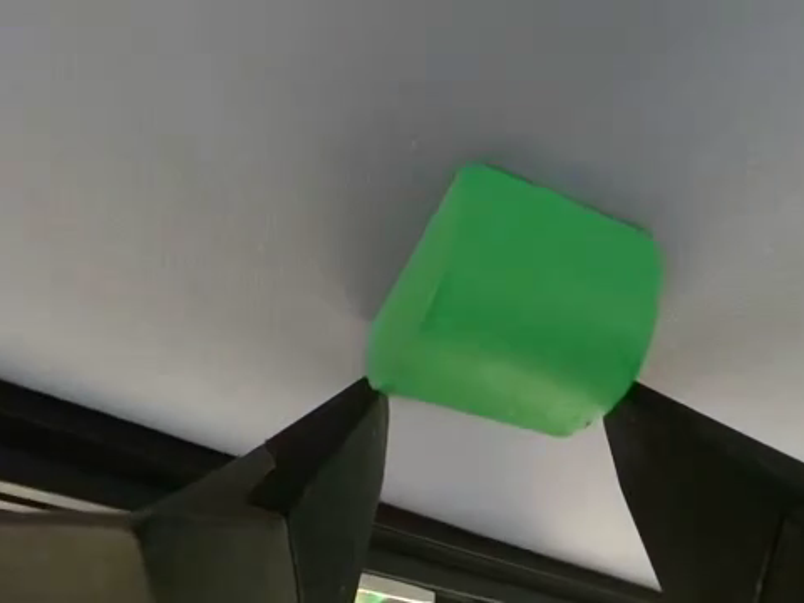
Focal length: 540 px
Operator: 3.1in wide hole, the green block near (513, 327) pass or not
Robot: yes
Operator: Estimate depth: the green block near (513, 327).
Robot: 2.9in
